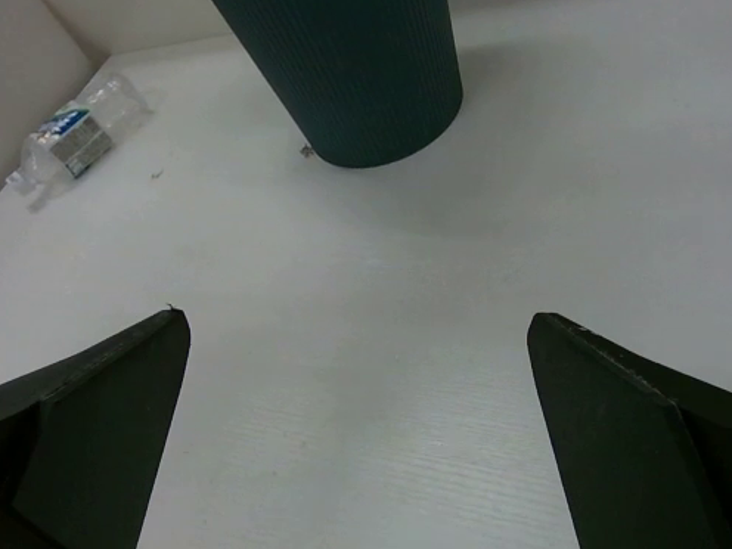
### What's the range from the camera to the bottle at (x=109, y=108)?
I'd say 75.8 centimeters.

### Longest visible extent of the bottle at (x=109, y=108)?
20.9 centimeters or so.

